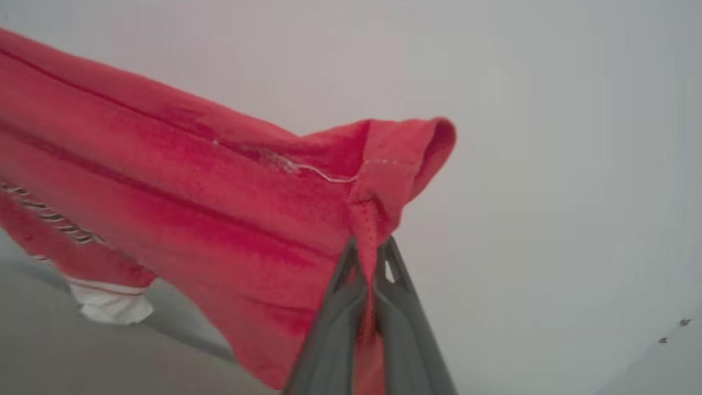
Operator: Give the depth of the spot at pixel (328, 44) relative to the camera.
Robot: approx. 26.8 cm
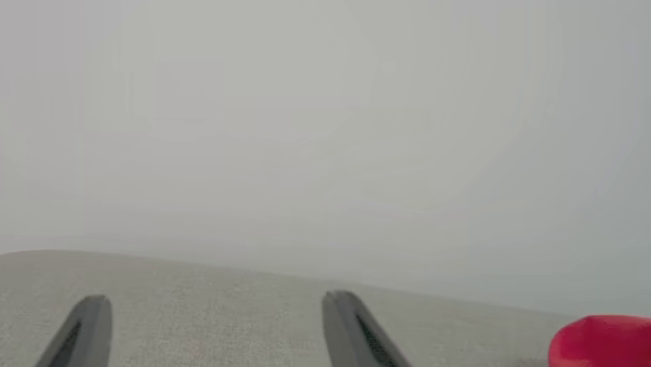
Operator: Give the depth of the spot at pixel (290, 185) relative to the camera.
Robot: approx. 65.6 cm
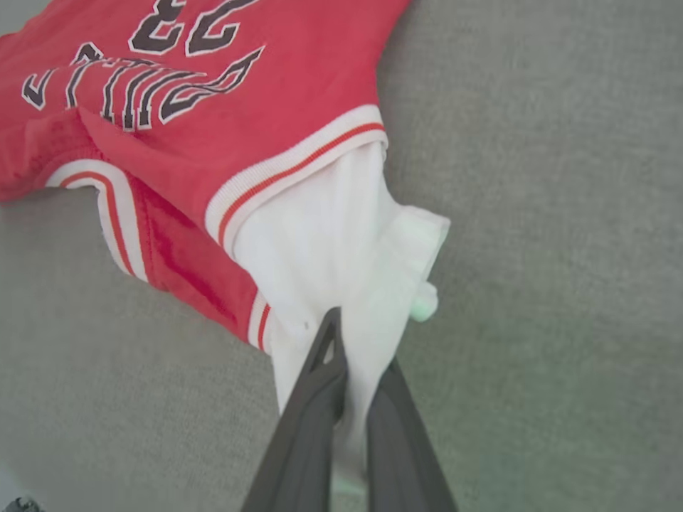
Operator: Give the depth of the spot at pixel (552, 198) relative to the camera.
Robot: approx. 16.4 cm
